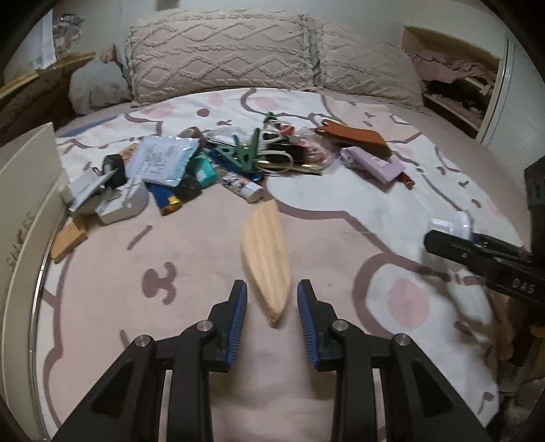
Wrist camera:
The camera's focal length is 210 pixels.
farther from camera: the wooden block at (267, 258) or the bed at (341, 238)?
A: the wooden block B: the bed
B: the bed

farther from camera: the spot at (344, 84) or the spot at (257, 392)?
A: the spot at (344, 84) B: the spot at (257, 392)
A: the spot at (344, 84)

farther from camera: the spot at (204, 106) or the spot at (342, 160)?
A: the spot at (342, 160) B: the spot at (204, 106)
B: the spot at (204, 106)

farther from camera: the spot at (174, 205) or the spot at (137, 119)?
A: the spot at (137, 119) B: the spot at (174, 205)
A: the spot at (137, 119)

